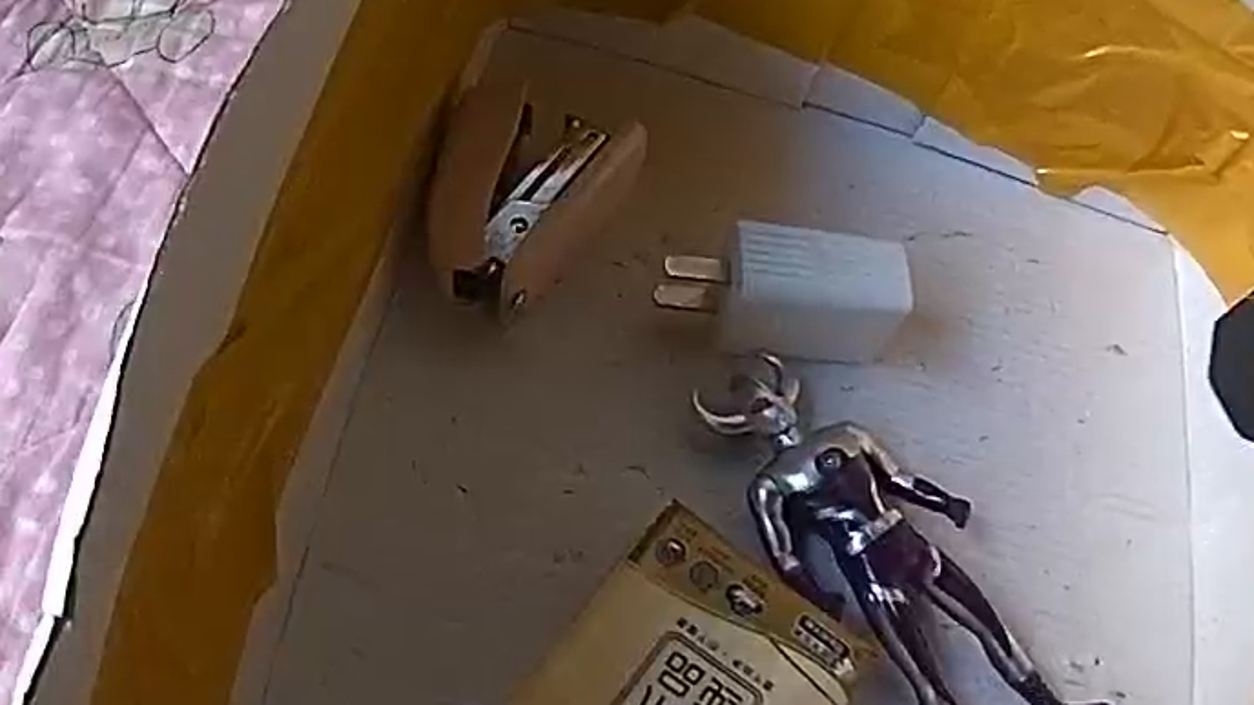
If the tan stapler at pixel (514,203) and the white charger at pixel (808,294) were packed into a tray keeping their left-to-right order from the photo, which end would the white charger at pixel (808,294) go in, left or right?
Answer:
right
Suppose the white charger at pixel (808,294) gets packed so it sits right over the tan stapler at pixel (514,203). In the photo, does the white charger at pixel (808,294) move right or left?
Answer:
left
